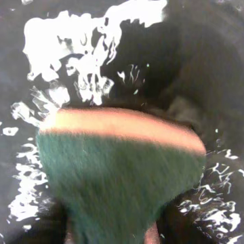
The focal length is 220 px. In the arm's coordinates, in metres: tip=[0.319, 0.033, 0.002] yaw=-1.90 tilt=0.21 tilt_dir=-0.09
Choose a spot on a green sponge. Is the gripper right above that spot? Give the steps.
Green sponge: pixel (122, 170)
Spot straight below the gripper: (112, 201)
Gap right in the picture ~ 0.005 m
Gap up in the picture ~ 0.021 m
Picture right, in the arm's axes = (cos(yaw), sin(yaw)) = (cos(-1.90), sin(-1.90)) = (-0.323, -0.946)
Picture up, in the arm's axes = (-sin(yaw), cos(yaw)) = (0.946, -0.323)
Move = gap right * picture right + gap up * picture up = 0.005 * (-0.323, -0.946) + 0.021 * (0.946, -0.323) = (0.018, -0.012) m
Target = tip + move = (0.319, 0.033) + (0.018, -0.012) = (0.337, 0.021) m
Distance to move = sqrt(0.018**2 + (-0.012)**2) = 0.022 m
Lined up (within 0.02 m)? 0.022 >= 0.02, so no
